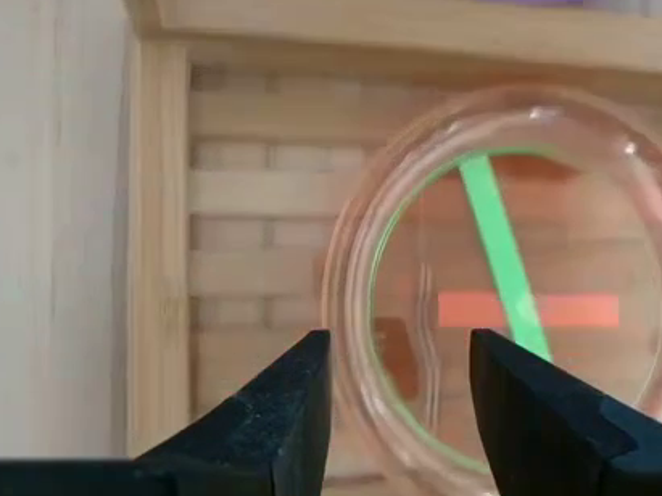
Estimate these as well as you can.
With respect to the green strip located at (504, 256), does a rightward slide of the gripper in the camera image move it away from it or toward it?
Toward it.

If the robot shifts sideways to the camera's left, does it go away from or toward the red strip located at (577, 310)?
Away from.

